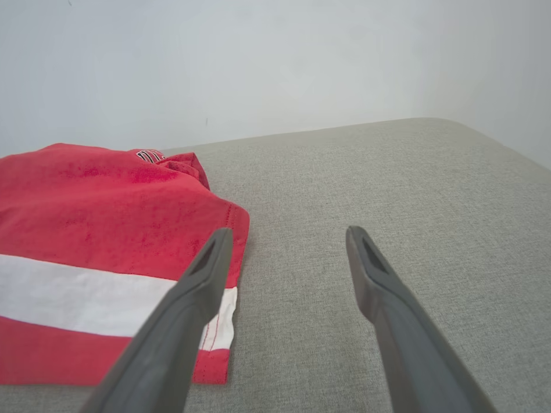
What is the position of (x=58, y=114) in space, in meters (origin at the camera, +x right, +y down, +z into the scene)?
(-0.456, -0.194, 0.637)

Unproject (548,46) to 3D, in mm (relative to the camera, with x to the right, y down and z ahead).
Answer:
(588, -348, 561)

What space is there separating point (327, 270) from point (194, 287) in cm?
14.4

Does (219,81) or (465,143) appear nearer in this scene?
(465,143)

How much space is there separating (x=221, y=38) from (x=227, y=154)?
294 mm

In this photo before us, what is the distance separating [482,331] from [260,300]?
0.144 metres

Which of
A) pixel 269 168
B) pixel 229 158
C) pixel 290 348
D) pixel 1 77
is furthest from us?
pixel 1 77

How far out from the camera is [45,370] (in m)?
0.175

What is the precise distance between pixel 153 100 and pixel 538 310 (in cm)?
69.1

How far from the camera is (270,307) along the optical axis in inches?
7.60

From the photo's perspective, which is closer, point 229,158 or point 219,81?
point 229,158

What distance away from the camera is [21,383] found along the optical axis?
179 millimetres

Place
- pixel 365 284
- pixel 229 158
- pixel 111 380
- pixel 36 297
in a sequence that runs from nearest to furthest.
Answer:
pixel 111 380, pixel 365 284, pixel 36 297, pixel 229 158

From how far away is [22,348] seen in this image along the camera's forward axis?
0.182 metres

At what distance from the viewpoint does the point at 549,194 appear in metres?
0.251

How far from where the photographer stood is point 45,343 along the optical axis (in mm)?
183

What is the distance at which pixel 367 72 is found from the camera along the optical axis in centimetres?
59.6

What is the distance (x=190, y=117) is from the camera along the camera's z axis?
644 mm

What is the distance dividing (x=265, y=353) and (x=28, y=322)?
0.160m

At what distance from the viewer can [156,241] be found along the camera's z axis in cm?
21.7

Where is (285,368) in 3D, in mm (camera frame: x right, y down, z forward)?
(6, 96, 161)

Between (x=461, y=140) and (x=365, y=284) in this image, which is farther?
(x=461, y=140)

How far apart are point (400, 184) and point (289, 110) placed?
40.6 cm
